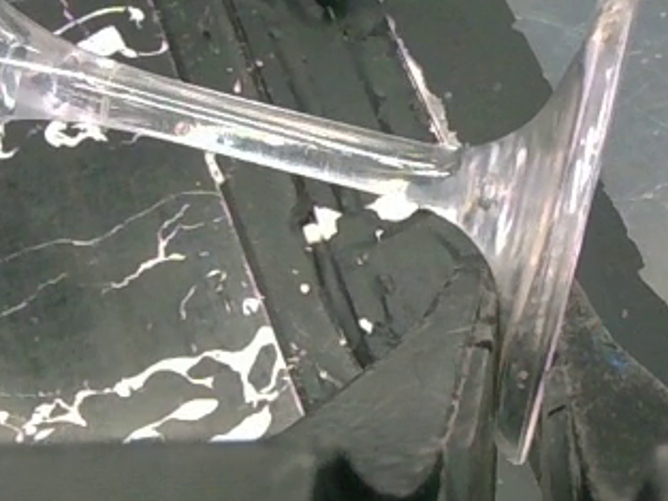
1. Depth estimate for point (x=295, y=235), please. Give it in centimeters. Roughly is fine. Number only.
39
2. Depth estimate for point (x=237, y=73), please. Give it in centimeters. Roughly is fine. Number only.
41
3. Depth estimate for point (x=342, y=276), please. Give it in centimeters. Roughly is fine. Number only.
38
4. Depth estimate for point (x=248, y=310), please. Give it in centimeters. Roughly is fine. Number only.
37
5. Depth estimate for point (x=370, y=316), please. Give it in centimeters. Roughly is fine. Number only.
37
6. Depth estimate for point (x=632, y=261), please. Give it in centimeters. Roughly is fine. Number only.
37
